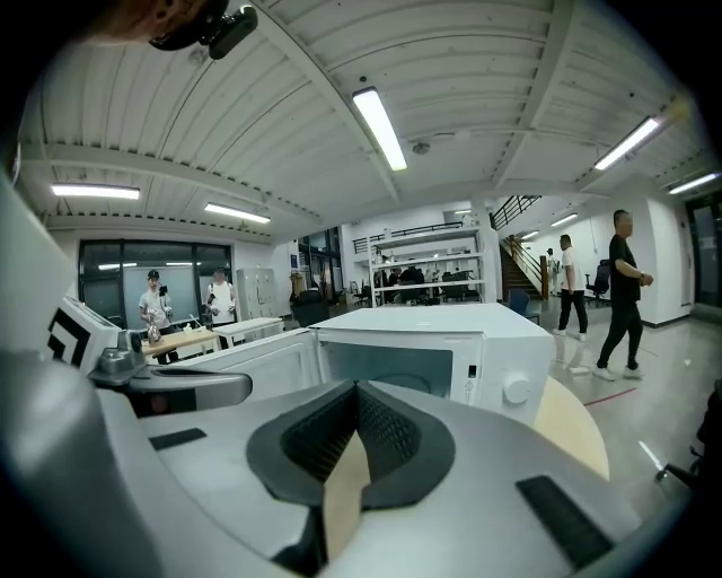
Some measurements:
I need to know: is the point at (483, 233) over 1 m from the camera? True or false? true
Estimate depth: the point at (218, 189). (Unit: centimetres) Maybe 173.7 cm.
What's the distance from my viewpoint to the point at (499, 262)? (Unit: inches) About 149.2 in.
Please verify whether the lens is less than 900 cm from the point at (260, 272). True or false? true
